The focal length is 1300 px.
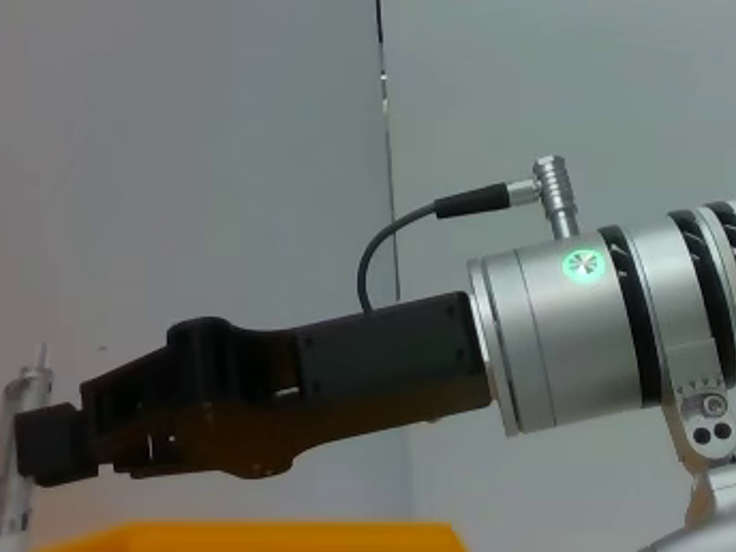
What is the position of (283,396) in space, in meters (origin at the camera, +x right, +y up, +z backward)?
(-0.024, -0.035, -0.376)

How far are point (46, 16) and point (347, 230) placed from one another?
303mm

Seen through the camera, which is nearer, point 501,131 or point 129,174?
point 129,174

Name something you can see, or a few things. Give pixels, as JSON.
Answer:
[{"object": "pen", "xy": [9, 463]}]

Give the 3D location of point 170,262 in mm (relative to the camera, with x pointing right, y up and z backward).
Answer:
(-109, 8, -726)

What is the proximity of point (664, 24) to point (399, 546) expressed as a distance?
0.433 m

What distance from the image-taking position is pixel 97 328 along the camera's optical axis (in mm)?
670

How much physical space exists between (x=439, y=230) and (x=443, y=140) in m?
0.065

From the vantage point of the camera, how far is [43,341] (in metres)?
0.637

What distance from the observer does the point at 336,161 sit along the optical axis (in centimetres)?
89.2

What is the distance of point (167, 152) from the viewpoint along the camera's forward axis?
0.729m

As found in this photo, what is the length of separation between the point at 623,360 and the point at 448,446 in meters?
0.593

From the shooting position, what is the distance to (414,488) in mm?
957

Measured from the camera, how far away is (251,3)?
0.811 m

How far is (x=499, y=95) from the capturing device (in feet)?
3.001

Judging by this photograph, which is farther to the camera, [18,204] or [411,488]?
[411,488]

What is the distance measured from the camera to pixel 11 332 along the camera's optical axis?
619mm

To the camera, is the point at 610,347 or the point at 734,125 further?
the point at 734,125
